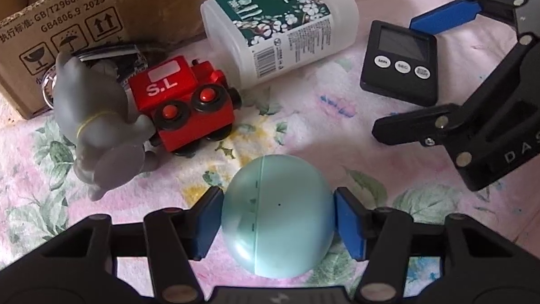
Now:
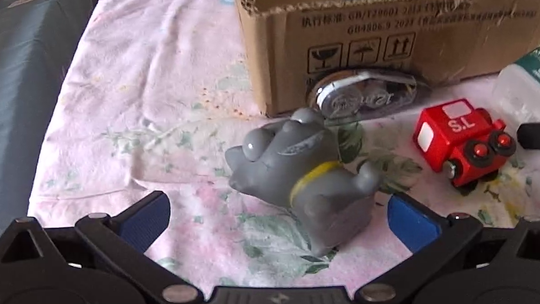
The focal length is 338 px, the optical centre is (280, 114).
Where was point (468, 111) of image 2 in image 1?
[177, 69]
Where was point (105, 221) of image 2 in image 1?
on the gripper
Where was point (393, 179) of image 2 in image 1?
hidden
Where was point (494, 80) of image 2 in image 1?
hidden
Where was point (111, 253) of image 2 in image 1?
on the gripper
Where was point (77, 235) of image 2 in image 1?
on the gripper
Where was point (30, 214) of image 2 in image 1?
out of view
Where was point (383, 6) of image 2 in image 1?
out of view
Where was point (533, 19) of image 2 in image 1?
out of view
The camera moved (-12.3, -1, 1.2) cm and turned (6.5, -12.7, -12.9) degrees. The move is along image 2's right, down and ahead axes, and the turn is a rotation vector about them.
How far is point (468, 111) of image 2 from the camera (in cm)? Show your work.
Match in image 1: (177, 69)
Lens distortion: too large to triangulate
Depth by eye ≈ 17.8 cm
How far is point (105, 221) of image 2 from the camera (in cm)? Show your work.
Match in image 1: it moves with the camera, so can't triangulate
Depth by eye ≈ 8.9 cm
